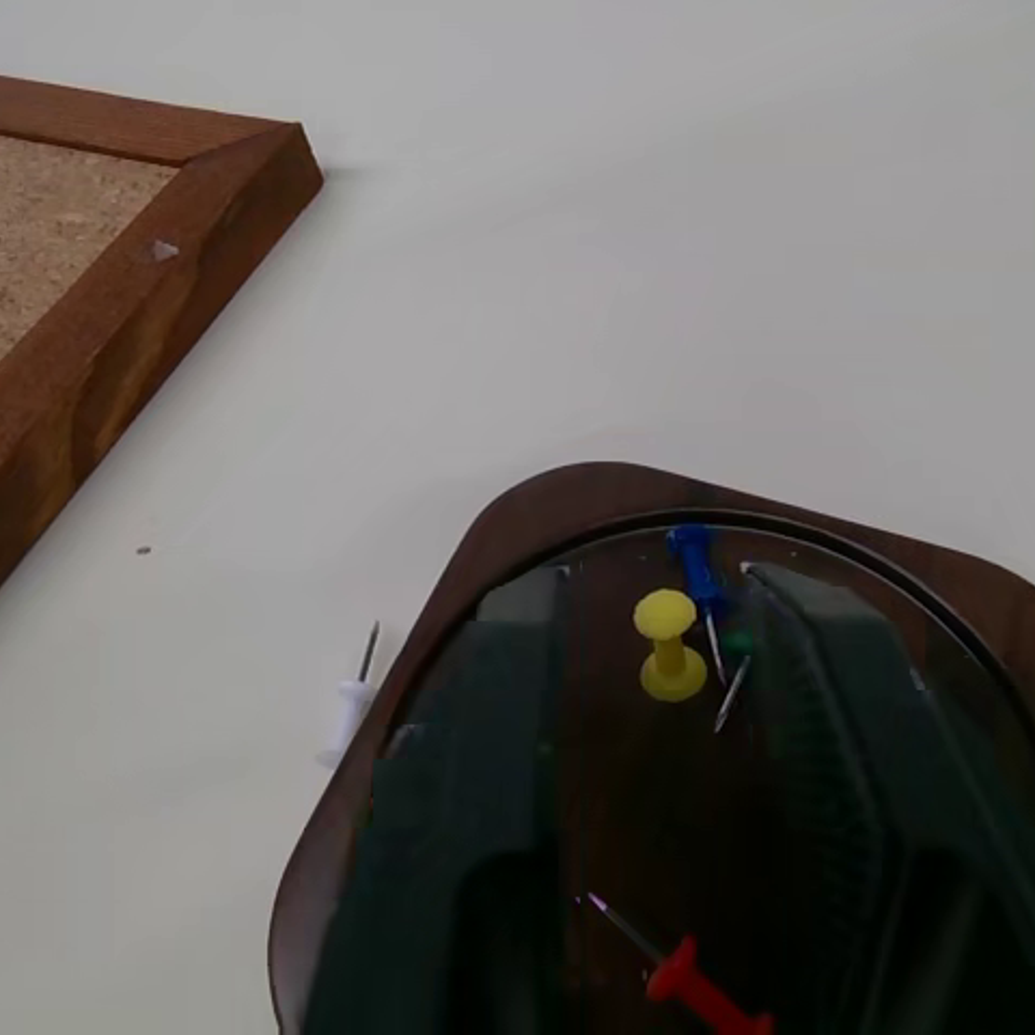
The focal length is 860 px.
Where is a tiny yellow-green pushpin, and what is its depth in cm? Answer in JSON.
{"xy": [673, 669], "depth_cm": 11.5}
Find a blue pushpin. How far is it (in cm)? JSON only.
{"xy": [688, 540], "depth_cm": 12.8}
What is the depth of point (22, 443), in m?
0.14
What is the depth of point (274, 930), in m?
0.10
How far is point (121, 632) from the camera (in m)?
0.14
